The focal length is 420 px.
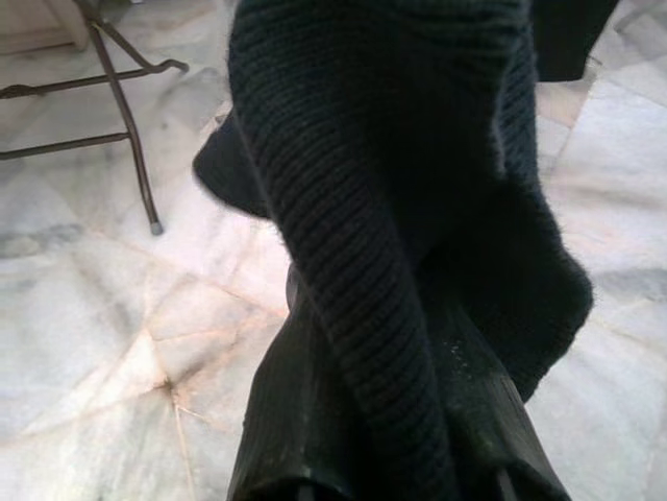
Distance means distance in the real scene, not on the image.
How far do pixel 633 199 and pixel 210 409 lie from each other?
963 mm

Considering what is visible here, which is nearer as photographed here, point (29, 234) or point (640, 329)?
point (640, 329)

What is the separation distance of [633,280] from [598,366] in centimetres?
20.0

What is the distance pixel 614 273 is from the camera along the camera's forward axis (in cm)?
82.1

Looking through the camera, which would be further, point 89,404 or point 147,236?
point 147,236

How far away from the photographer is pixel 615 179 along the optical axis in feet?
3.018

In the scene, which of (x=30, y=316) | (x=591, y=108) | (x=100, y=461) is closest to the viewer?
(x=100, y=461)

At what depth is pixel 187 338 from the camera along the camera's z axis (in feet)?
2.668

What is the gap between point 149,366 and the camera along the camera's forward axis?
2.597ft

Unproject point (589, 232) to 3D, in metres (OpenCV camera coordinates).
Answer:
(0.537, -0.041, 0.869)

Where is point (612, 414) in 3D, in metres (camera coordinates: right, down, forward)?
(0.473, 0.275, 0.702)

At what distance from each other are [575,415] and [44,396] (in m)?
0.960

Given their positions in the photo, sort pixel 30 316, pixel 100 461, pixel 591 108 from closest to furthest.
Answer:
pixel 100 461 < pixel 30 316 < pixel 591 108

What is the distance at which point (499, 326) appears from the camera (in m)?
0.090

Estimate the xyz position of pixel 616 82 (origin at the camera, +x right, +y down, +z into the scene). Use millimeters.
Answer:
(730, -434, 1067)

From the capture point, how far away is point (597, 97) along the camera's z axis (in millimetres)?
1045

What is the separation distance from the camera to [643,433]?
2.246 feet

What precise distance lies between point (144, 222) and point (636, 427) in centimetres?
102.7

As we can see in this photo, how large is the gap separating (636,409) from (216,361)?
74.1cm

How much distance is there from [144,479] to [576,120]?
1.193m

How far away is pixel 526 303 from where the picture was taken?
0.288ft

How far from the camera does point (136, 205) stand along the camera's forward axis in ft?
3.170

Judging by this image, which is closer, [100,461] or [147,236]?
[100,461]
